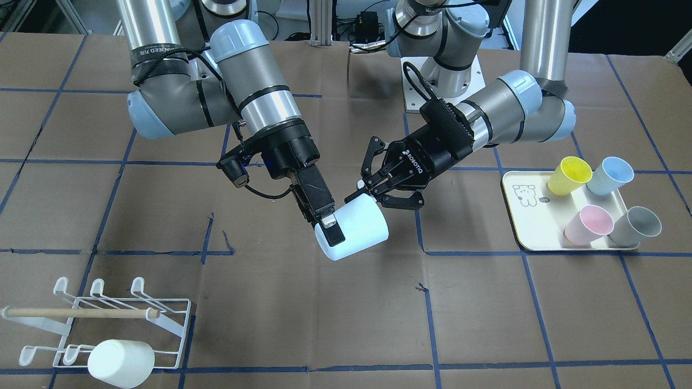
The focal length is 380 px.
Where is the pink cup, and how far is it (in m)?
(593, 222), 0.880 m
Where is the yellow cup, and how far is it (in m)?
(571, 173), 0.935 m
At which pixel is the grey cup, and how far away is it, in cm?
(638, 225), 88.2 cm
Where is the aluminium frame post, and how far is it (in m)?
(321, 11), 1.093 m
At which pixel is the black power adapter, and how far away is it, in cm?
(369, 28), 221.8 cm
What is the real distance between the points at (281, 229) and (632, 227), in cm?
79.6
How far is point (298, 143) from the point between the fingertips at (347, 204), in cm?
11.6
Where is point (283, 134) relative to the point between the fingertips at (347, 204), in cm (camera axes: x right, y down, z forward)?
-8.4, -9.3, -5.3
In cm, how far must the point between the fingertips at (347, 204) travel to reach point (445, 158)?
15.4
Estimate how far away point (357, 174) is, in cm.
96.1
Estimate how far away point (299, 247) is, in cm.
85.8
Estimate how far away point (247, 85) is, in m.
0.49
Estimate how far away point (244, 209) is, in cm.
90.0
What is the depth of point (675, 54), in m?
1.22
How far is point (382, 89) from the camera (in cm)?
110.4
